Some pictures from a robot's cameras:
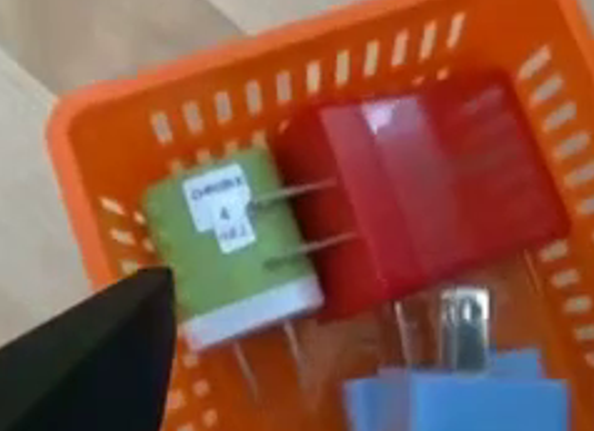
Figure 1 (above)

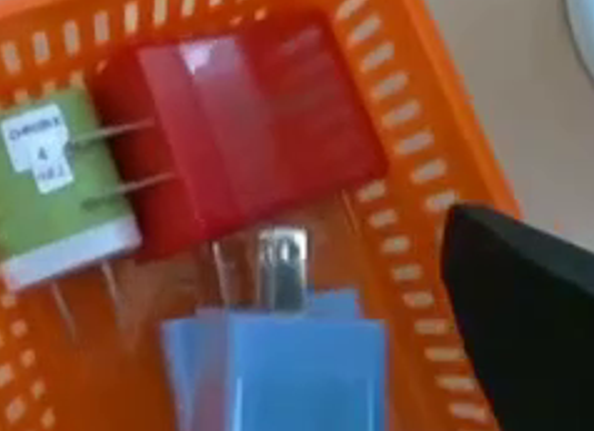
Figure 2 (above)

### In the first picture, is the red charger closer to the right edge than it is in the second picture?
yes

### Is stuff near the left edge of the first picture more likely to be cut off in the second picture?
yes

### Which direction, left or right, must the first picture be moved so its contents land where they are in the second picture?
left

